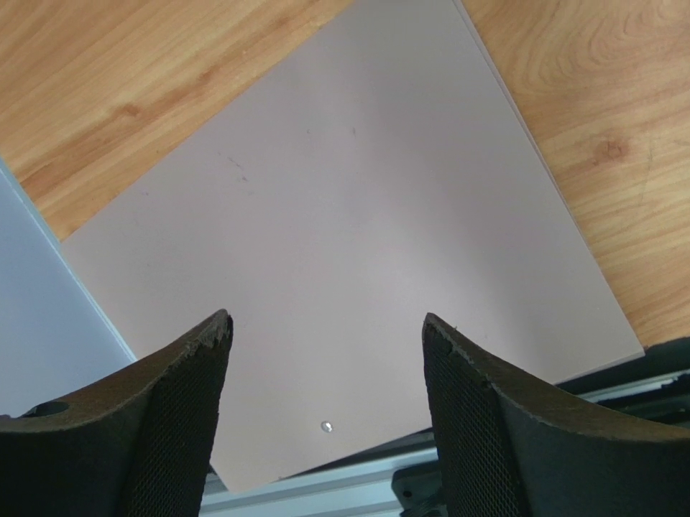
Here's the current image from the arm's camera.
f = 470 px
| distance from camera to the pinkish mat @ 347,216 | 27.9 centimeters |
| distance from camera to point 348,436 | 33.0 centimeters |
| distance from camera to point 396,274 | 28.5 centimeters |
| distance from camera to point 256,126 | 27.1 centimeters |
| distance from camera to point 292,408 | 33.5 centimeters |
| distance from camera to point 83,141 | 30.1 centimeters |
